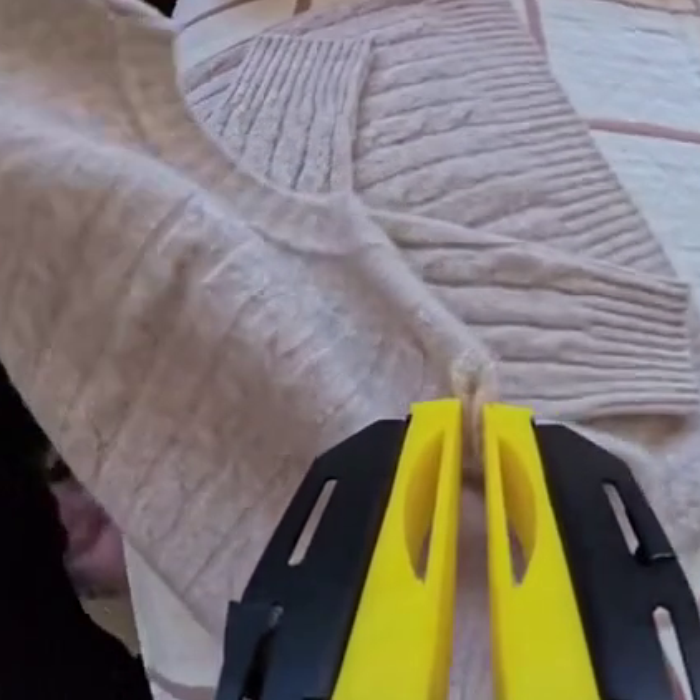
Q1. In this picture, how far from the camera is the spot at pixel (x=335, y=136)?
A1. 32.3 cm, roughly.

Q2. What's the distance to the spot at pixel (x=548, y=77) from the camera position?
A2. Around 35.3 cm.

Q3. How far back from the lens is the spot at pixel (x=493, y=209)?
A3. Maybe 30.6 cm.

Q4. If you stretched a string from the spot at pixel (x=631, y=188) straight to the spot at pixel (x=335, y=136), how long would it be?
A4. Roughly 22.3 cm.

